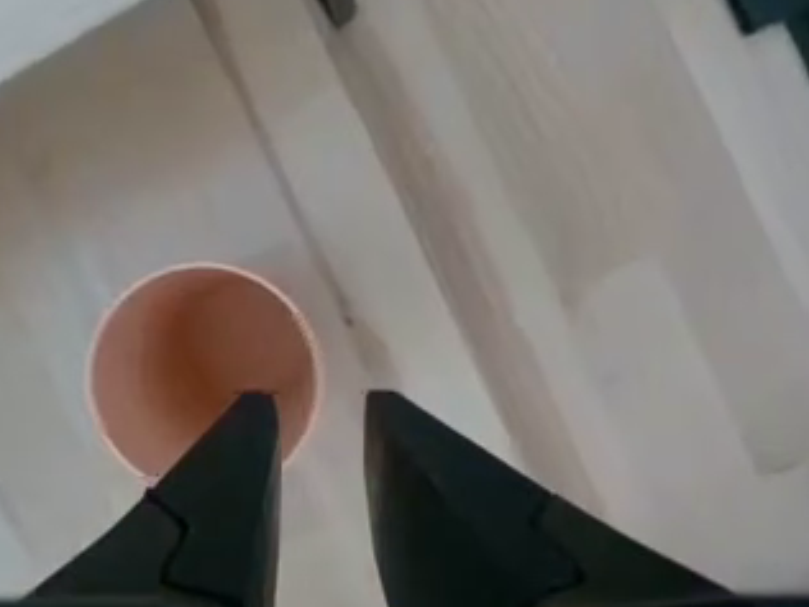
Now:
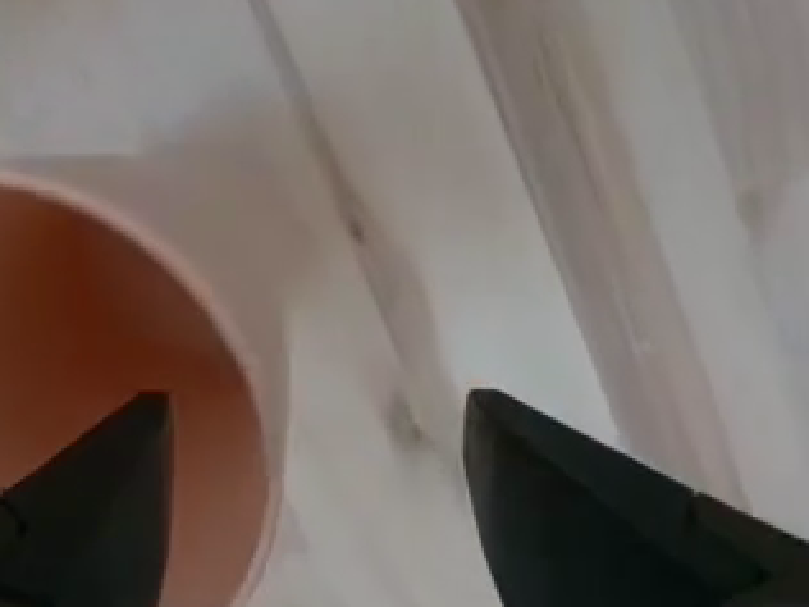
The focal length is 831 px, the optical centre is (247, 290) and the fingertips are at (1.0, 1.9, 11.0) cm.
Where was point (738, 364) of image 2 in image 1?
[572, 396]
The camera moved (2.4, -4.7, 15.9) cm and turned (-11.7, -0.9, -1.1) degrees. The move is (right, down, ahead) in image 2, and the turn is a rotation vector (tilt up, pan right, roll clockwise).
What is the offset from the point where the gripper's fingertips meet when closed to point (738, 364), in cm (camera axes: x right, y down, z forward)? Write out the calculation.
In image 1: (572, 396)
Lens distortion: small
With the camera's turn undone = (572, 396) rotated by (11.7, 0.9, 1.1) degrees = (585, 232)
Shift in x = 585 − 738 = -153 px
Pixels from centre = 585 − 247 = 338 px
Depth = (focal length × move right − pixels from centre × move ahead) / shift = (831 × 2.4 − 338 × 15.9) / (-153) = (1994.4 − 5374.2) / (-153) = -3379.8 / (-153) = 22.1 cm
Right of the camera = (x − centre x) × depth / focal length = (738 − 247) × 22.1 / 831 = 13.1 cm
Down from the camera = (y − centre y) × depth / focal length = (364 − 290) × 22.1 / 831 = 2.0 cm
From the fingertips = (right, down, depth) − fingertips = (13.1, 2.0, 22.1) − (1.0, 1.9, 11.0) = (12.1, 0.1, 11.1) cm
Between the fingers? no
